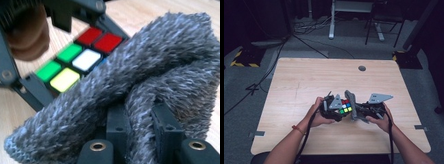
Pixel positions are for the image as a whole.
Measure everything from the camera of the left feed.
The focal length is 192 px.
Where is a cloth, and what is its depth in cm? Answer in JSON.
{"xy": [144, 84], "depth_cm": 9.0}
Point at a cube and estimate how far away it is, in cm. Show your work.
Location: (78, 58)
Edge pixels: (77, 68), (94, 52)
Size in the image = √((94 - 77)² + (68 - 52)²) = 23 px
Real size ≈ 1.5 cm
Depth = focal length × real size / size in the image = 192 × 1.5 / 23 = 12.5 cm
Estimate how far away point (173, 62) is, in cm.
9.2
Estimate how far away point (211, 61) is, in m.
0.093
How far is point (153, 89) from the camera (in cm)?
8.9
